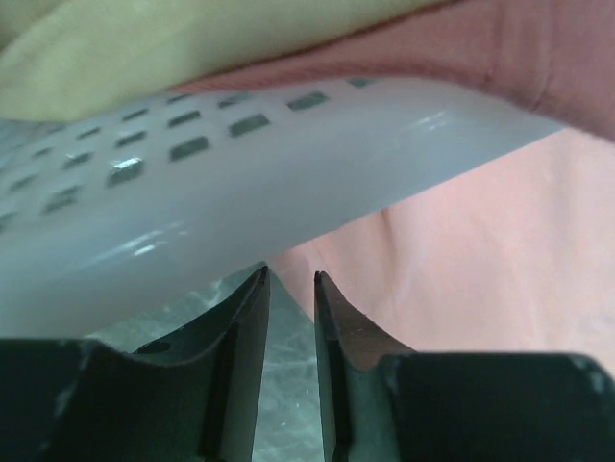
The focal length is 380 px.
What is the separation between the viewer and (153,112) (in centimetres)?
11.7

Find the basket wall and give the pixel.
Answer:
[240,192]

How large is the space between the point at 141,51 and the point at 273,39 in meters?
0.044

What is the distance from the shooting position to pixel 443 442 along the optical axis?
0.029m

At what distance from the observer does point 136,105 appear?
126 millimetres

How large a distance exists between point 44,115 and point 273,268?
0.344 ft

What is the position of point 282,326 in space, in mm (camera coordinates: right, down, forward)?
(-12, 47, 190)

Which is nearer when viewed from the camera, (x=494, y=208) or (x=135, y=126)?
(x=135, y=126)

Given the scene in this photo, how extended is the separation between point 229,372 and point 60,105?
108 millimetres

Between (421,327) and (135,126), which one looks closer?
(135,126)

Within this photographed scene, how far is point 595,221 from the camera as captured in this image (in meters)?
0.214

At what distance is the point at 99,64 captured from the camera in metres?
0.123

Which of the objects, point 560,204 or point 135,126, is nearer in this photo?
point 135,126

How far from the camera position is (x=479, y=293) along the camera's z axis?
21.4 centimetres

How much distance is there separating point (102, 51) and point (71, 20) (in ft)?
0.038

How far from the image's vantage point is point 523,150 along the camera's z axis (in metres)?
0.183

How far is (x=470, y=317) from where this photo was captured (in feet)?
0.721

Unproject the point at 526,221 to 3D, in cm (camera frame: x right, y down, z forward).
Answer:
(11.9, -0.6, 20.2)
